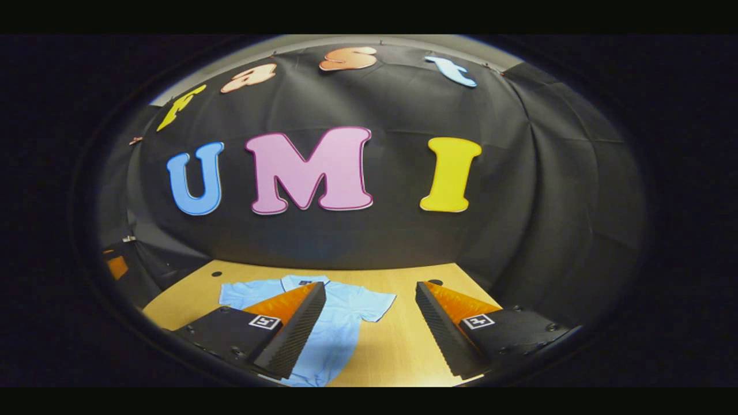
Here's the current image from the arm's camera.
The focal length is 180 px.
(1) If I'm looking through this camera, how far away is point x=486, y=159, in mm?
Solution: 441 millimetres.
(2) Please verify whether the lens is less than 610 millimetres from point x=271, y=193. Yes or no?
Solution: Yes.
(3) distance camera the thin sleeve located at x=372, y=305
In mm, please.
Solution: 441 millimetres.
(4) Compute the depth of the table located at x=403, y=346 in camera coordinates. In mm, please.
Solution: 286 millimetres.
(5) For point x=403, y=331 and point x=253, y=187, which is farther from the camera?
Solution: Point x=253, y=187.
(6) How long would a straight line from the table located at x=403, y=346 to point x=421, y=159 be, in mm?
Solution: 548 millimetres.
